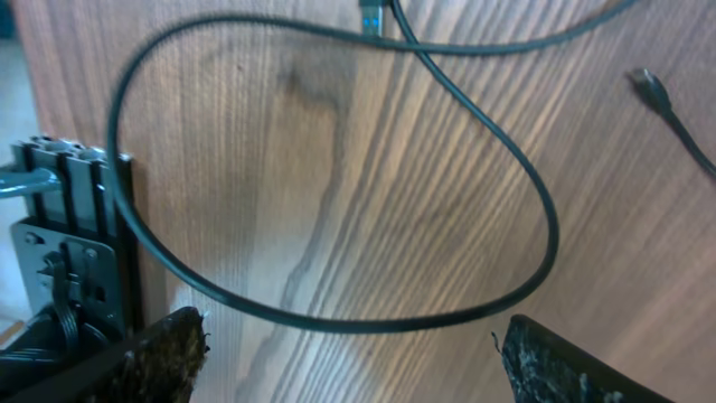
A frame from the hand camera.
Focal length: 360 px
Measured from the camera, the spot at [545, 286] is 25 cm away.
From the look of it, the spot at [49, 309] is 25 cm from the camera.
The distance from the camera to the spot at [606, 68] is 18 cm.
The depth of the spot at [72, 280] is 24 cm.
Looking through the camera, the spot at [437, 263] is about 25 cm away.
